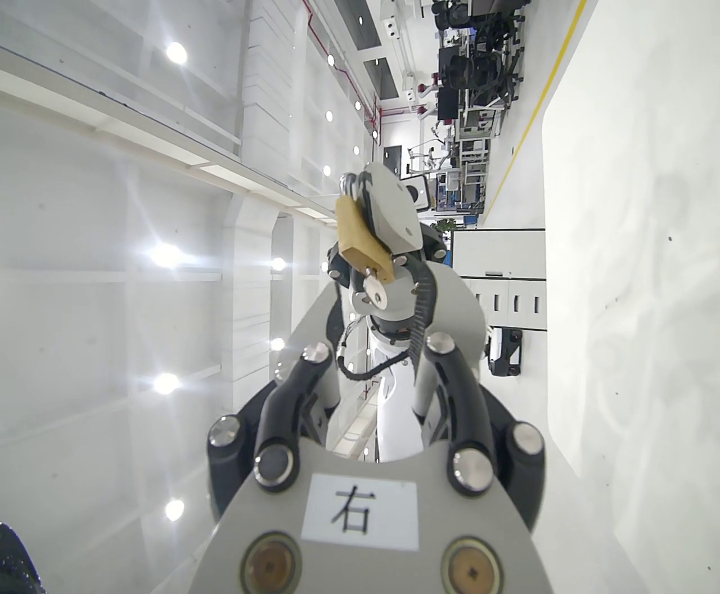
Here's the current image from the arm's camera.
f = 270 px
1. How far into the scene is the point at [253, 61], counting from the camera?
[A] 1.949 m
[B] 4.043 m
B
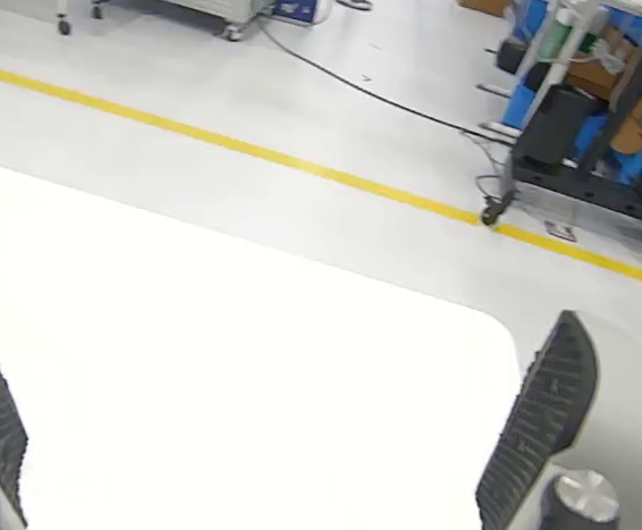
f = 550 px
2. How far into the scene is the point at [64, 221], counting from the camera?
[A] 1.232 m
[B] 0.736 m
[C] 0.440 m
C
